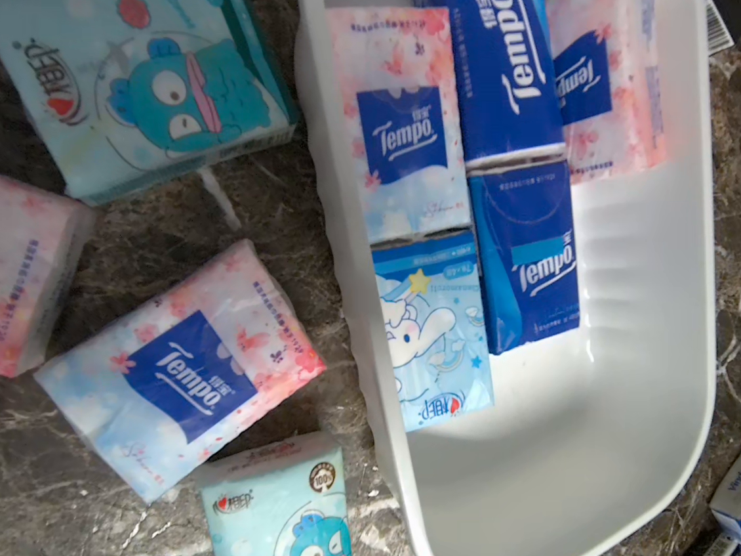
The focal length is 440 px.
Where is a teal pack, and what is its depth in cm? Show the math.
Location: (134, 55)
Edge pixels: (23, 102), (254, 25)
Apparent size = √((254 - 23)² + (102 - 25)²) = 243 px
Actual size ≈ 6.8 cm
Depth = focal length · actual size / apparent size = 440 · 6.8 / 243 = 12.3 cm
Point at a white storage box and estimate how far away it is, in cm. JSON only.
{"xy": [532, 482], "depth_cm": 23.4}
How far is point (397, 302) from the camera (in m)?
0.171
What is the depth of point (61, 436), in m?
0.157
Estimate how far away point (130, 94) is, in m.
0.129
